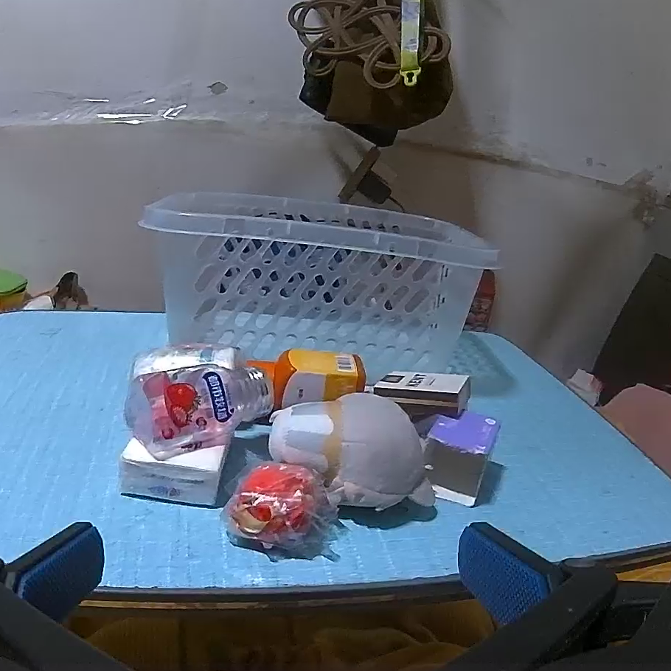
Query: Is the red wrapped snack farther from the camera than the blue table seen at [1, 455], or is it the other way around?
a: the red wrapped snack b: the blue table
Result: b: the blue table
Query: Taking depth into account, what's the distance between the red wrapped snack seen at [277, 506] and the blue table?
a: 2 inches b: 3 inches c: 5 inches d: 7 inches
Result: d: 7 inches
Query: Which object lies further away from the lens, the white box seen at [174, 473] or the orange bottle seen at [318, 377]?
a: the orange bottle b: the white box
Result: a: the orange bottle
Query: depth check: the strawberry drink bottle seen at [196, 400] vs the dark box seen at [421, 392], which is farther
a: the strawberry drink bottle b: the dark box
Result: b: the dark box
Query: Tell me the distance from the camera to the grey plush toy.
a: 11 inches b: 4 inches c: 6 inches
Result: a: 11 inches
